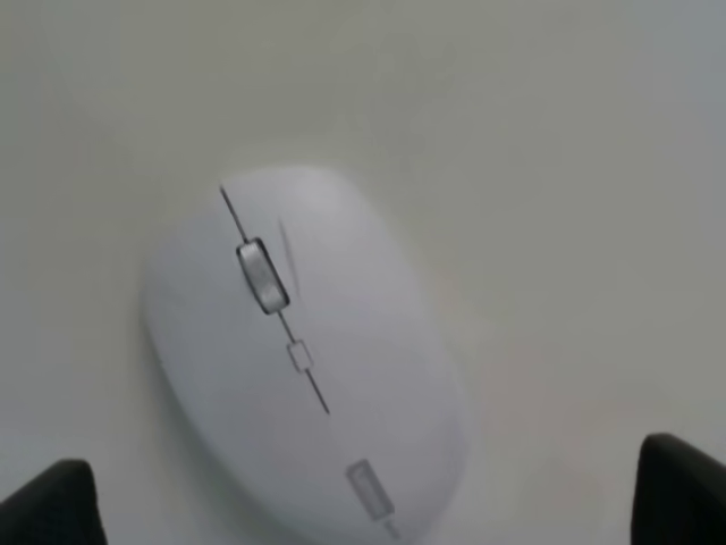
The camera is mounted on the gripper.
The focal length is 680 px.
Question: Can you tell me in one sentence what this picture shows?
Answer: A white computer mouse with a grey scroll wheel rests on a plain pale surface, with two dark gripper tips visible at the bottom corners.

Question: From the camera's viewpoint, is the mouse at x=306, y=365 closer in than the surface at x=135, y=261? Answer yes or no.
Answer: Yes.

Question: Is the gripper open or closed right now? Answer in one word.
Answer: Open

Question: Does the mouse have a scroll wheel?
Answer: Yes, the mouse has a scroll wheel.

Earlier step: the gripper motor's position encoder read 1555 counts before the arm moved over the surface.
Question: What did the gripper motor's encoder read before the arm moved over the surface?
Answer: The encoder read 1555 counts.

